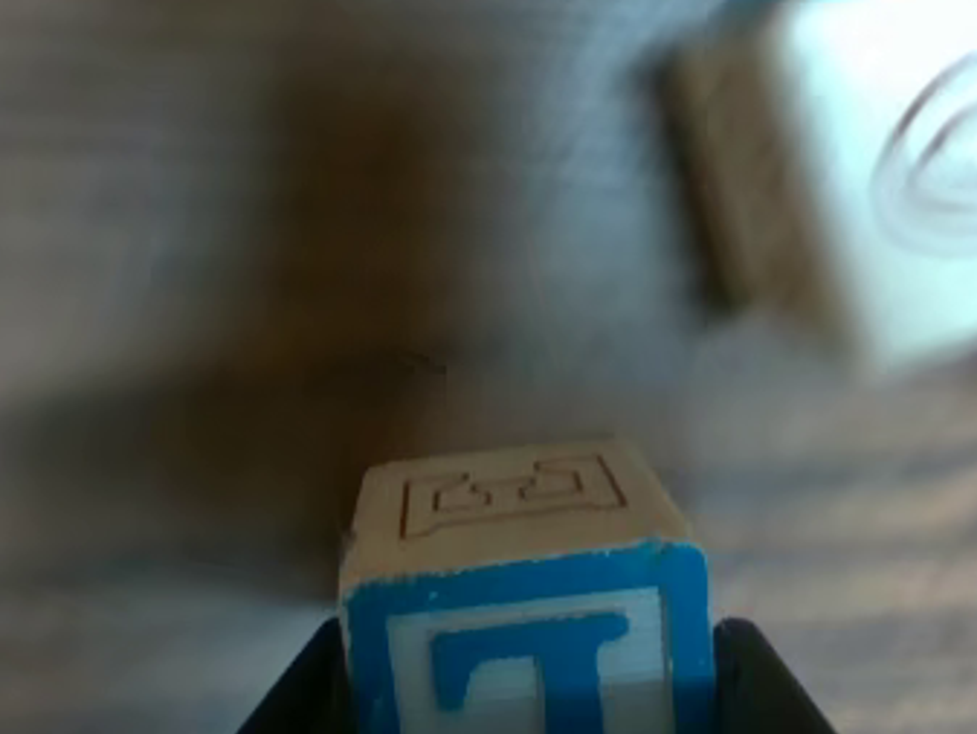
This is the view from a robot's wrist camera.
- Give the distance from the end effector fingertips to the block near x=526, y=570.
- ~0.026 meters
